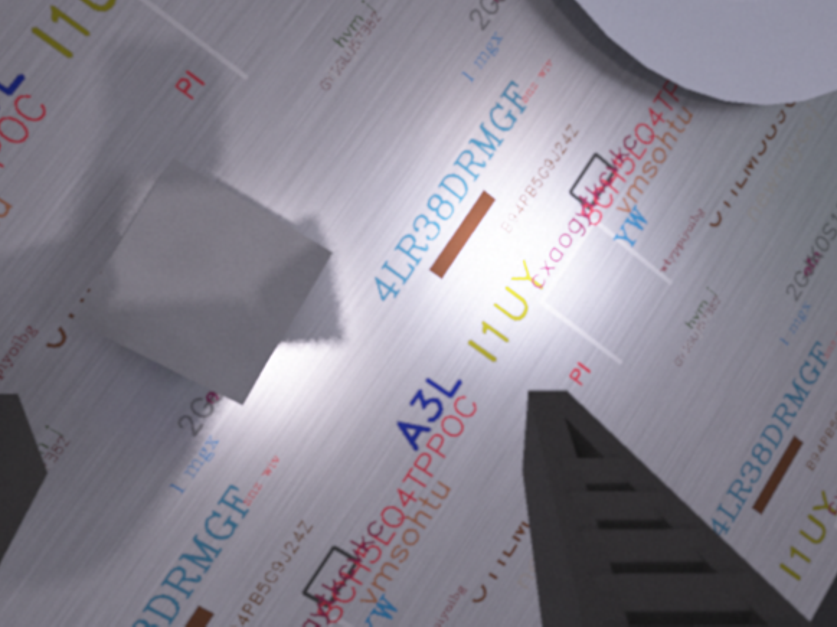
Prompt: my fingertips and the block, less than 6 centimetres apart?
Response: No

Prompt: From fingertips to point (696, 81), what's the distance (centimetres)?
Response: 29.2 centimetres

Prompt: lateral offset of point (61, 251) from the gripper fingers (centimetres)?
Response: 12.3 centimetres to the left

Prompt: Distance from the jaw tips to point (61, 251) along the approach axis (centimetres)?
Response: 17.3 centimetres

